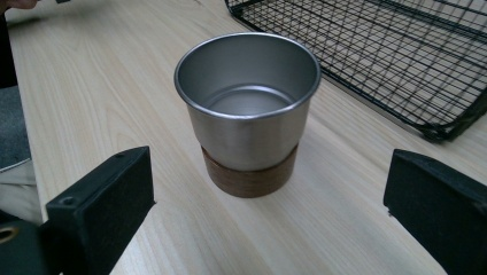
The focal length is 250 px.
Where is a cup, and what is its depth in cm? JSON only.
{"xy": [247, 75], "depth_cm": 18.1}
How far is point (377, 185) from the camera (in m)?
0.18
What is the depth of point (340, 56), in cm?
28.4
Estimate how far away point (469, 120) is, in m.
0.17
